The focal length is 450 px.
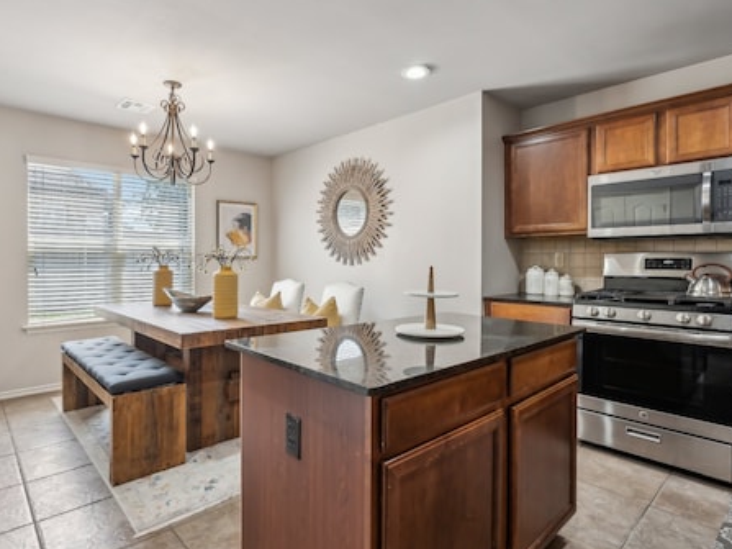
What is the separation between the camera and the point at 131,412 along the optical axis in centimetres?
234

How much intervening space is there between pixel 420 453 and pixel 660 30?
275 cm

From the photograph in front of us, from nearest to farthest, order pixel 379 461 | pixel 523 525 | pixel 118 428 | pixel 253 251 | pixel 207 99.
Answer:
pixel 379 461 → pixel 523 525 → pixel 118 428 → pixel 207 99 → pixel 253 251

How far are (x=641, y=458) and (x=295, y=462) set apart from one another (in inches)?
97.3

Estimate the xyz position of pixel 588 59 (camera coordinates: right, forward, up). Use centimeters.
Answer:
(143, 296, 139)

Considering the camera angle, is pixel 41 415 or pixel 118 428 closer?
pixel 118 428

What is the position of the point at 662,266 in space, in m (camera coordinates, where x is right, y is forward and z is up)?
(2.04, 3.25, 0.06)

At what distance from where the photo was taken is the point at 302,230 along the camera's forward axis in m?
5.19

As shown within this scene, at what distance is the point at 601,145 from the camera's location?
127 inches

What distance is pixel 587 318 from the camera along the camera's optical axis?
300 cm

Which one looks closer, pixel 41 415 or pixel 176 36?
pixel 176 36

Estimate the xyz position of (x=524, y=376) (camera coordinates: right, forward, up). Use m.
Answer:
(0.56, 1.66, -0.36)

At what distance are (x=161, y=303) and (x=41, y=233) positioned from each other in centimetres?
145

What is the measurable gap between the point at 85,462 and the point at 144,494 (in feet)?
1.99

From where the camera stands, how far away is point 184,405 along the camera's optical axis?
8.34 feet

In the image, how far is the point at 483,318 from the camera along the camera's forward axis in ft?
7.43

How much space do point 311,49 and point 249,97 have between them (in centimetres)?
98

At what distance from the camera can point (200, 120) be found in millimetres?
4027

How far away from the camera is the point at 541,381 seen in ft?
5.79

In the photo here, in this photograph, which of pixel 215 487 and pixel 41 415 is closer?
pixel 215 487

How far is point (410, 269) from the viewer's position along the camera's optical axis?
159 inches

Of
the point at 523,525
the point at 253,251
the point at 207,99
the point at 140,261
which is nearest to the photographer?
the point at 523,525

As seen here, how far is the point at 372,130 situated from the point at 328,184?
797 mm
